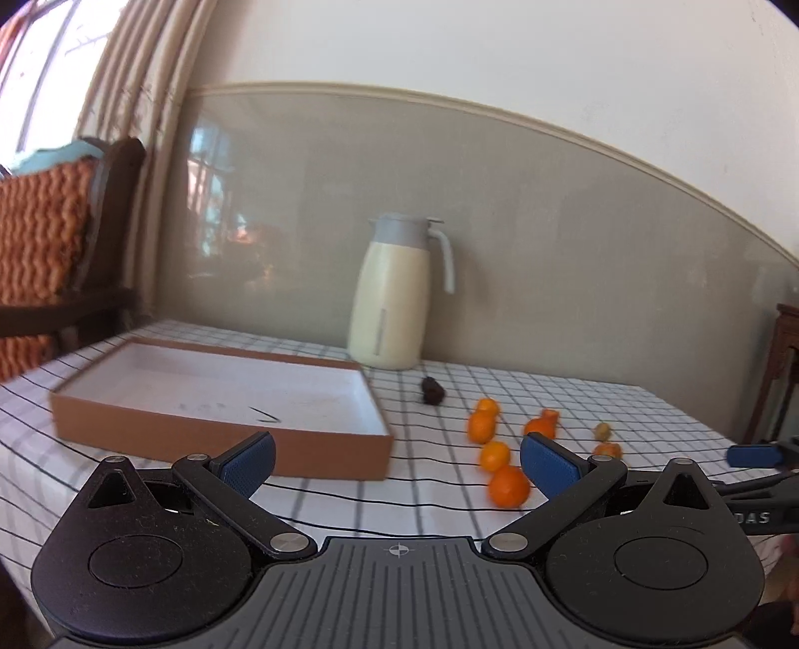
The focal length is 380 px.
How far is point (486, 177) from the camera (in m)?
0.728
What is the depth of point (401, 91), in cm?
67.9
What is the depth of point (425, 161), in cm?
71.8
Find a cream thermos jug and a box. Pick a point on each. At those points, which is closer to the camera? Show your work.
Cream thermos jug: at (392, 294), depth ≈ 62.7 cm
Box: at (156, 400), depth ≈ 36.4 cm
Comparison: 36.4 < 62.7
Closer: box
